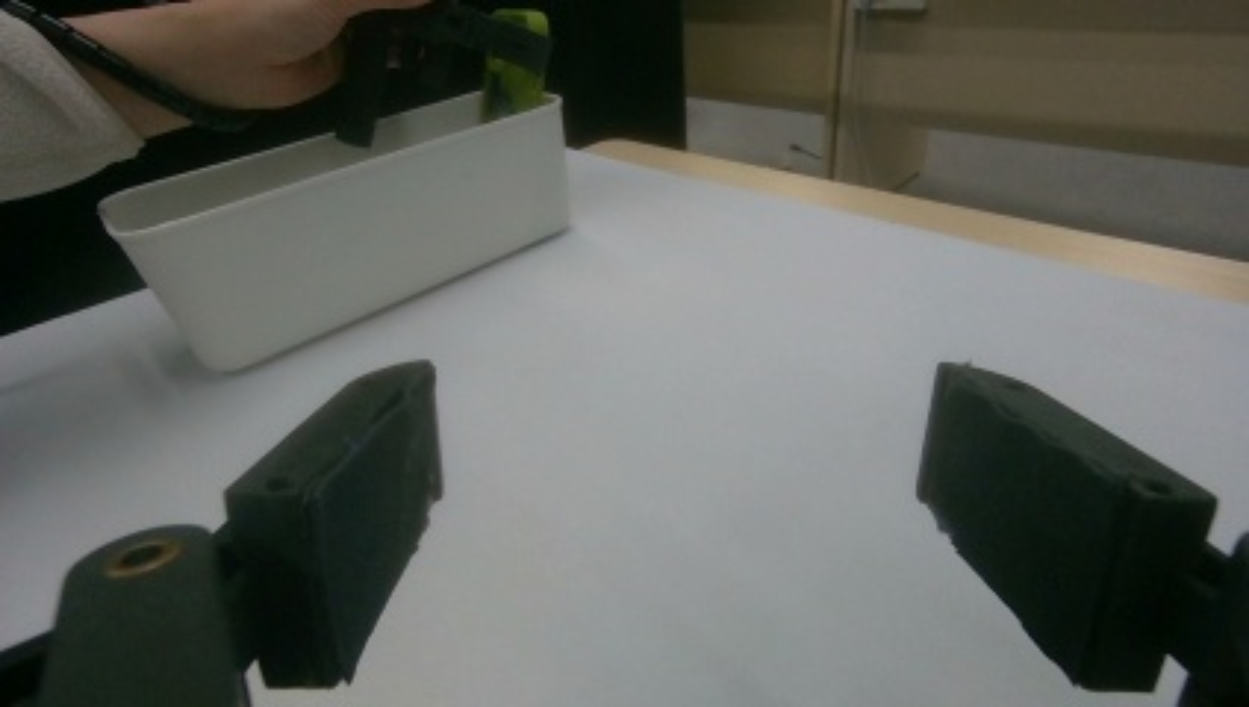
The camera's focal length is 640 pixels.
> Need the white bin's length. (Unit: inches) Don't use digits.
Ten inches.
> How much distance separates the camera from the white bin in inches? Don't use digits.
Fifteen inches.
